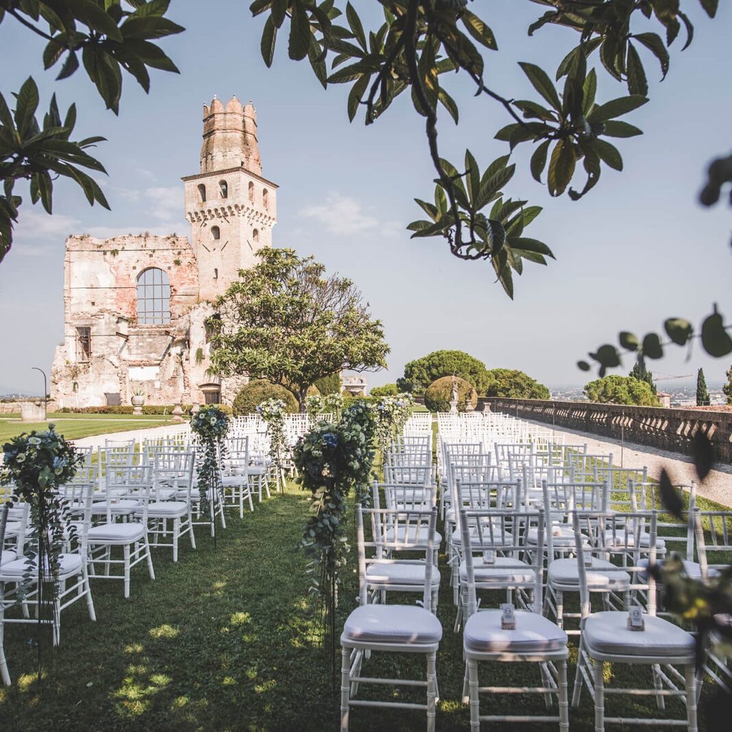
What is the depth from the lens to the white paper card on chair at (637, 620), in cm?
290.2
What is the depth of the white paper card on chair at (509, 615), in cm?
296.7
